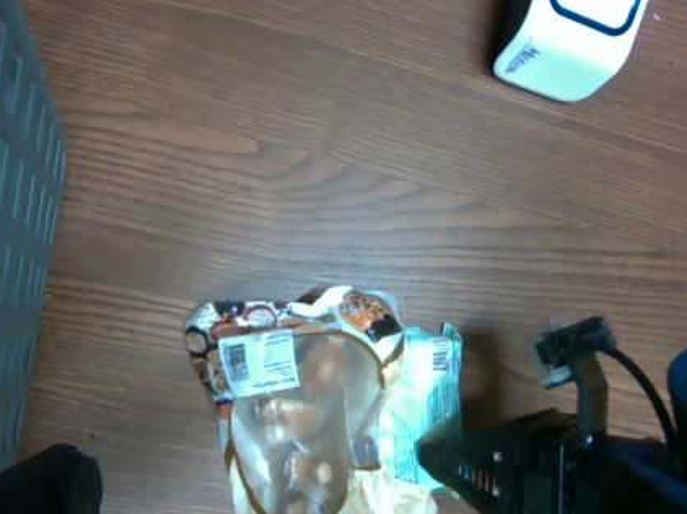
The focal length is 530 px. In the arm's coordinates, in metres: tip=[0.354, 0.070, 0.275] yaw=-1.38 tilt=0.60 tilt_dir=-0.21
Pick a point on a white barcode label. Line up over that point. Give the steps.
White barcode label: at (258, 363)
Where the gripper would land: (239, 378)
Offset right in the image ≈ 0.011 m
Offset up in the image ≈ 0.009 m
Image right, in the arm's axes = (cos(yaw), sin(yaw)) = (cos(-1.38), sin(-1.38)) = (0.190, -0.982)
Image up, in the arm's axes = (-sin(yaw), cos(yaw)) = (0.982, 0.190)
Move = offset right * image right + offset up * image up = 0.011 * (0.190, -0.982) + 0.009 * (0.982, 0.190) = (0.011, -0.009) m
New position = tip + move = (0.354, 0.070) + (0.011, -0.009) = (0.365, 0.061) m
Length of the move = sqrt(0.011^2 + (-0.009)^2) = 0.014 m
Lined up before the move (within 0.02 m)? 0.014 < 0.02, so yes
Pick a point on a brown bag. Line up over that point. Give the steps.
Brown bag: at (301, 436)
Where the gripper would land: (239, 378)
Offset right in the image ≈ 0.046 m
Offset up in the image ≈ -0.043 m
Image right, in the arm's axes = (cos(yaw), sin(yaw)) = (cos(-1.38), sin(-1.38)) = (0.190, -0.982)
Image up, in the arm's axes = (-sin(yaw), cos(yaw)) = (0.982, 0.190)
Move = offset right * image right + offset up * image up = 0.046 * (0.190, -0.982) + (-0.043) * (0.982, 0.190) = (-0.033, -0.053) m
New position = tip + move = (0.354, 0.070) + (-0.033, -0.053) = (0.321, 0.017) m
Length of the move = sqrt((-0.033)^2 + (-0.053)^2) = 0.062 m
Lined up before the move (within 0.02 m)? 0.062 >= 0.02, so no
